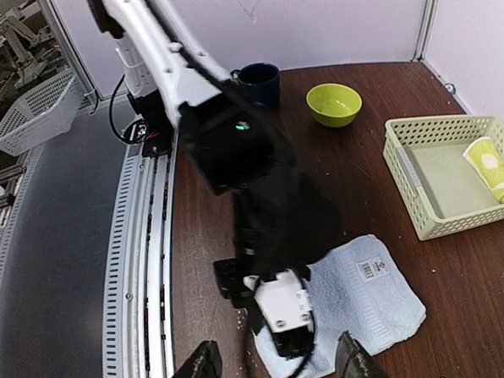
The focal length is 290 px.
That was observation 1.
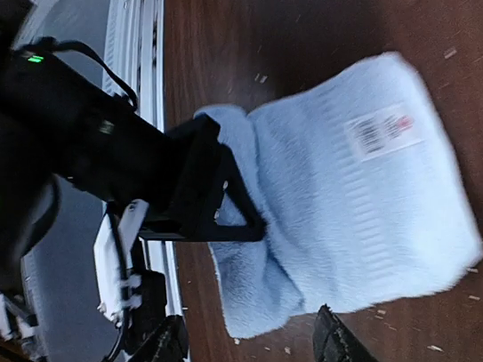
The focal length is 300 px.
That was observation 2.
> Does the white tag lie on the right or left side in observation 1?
Right.
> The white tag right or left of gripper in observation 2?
Right.
